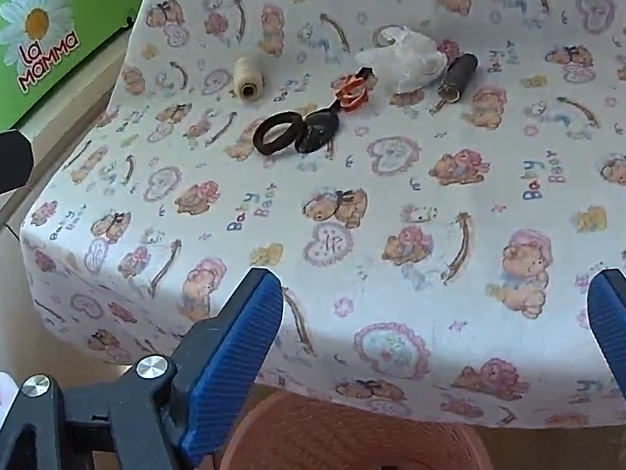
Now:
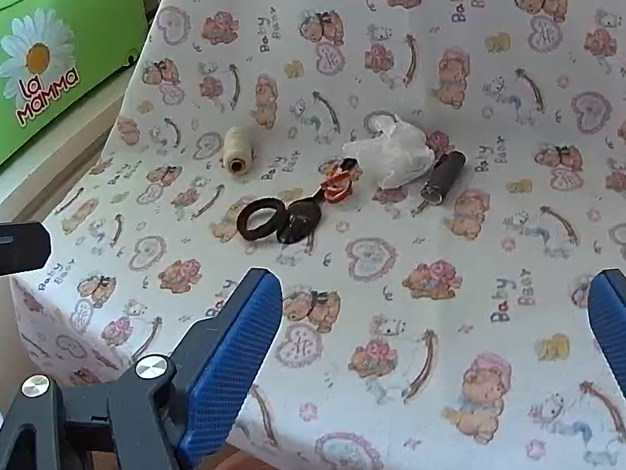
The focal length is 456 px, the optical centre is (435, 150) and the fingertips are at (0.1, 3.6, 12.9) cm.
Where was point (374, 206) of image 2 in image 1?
[392, 110]
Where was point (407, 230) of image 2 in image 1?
[427, 127]
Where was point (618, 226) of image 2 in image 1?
out of view
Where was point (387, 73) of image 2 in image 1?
out of view
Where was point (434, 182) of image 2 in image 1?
[450, 80]
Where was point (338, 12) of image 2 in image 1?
out of view
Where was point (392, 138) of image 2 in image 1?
[404, 44]
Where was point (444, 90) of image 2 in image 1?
out of view
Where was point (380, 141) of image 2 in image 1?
[392, 48]
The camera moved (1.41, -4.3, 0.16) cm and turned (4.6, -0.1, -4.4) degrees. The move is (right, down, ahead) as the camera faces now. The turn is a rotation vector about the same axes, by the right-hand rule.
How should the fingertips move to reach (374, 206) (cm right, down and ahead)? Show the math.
Match in image 1: (392, 110)
Lens distortion: small
Corrected for the turn = (392, 110) rotated by (-4.6, 0.1, 4.4) degrees = (395, 144)
Shift in y = 144 - 206 = -62 px
Pixels from centre = 144 - 150 = -6 px
Depth = (focal length × move down - pixels from centre × move ahead) / shift = (456 × (-4.3) - (-6) × 0.16) / (-62) = (-1960.8 - (-0.96)) / (-62) = -1959.84 / (-62) = 31.6 cm
Right of the camera = (x - centre x) × depth / focal length = (374 - 435) × 31.6 / 456 = -4.2 cm
Down from the camera = (y - centre y) × depth / focal length = (206 - 150) × 31.6 / 456 = 3.9 cm
Offset = (right, down, depth) - fingertips = (-4.2, 3.9, 31.6) - (0.1, 3.6, 12.9) = (-4.3, 0.3, 18.7) cm
Is that point where the fingertips would close? no
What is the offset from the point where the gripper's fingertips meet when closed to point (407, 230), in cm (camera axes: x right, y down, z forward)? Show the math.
Match in image 1: (427, 127)
Lens distortion: small
Corrected for the turn = (427, 127) rotated by (-4.6, 0.1, 4.4) degrees = (428, 163)
Shift in y = 163 - 230 = -67 px
Pixels from centre = 163 - 150 = 13 px
Depth = (focal length × move down - pixels from centre × move ahead) / shift = (456 × (-4.3) - 13 × 0.16) / (-67) = (-1960.8 - 2.08) / (-67) = -1962.88 / (-67) = 29.3 cm
Right of the camera = (x - centre x) × depth / focal length = (407 - 435) × 29.3 / 456 = -1.8 cm
Down from the camera = (y - centre y) × depth / focal length = (230 - 150) × 29.3 / 456 = 5.1 cm
Offset = (right, down, depth) - fingertips = (-1.8, 5.1, 29.3) - (0.1, 3.6, 12.9) = (-1.9, 1.5, 16.4) cm
Is that point where the fingertips would close? no
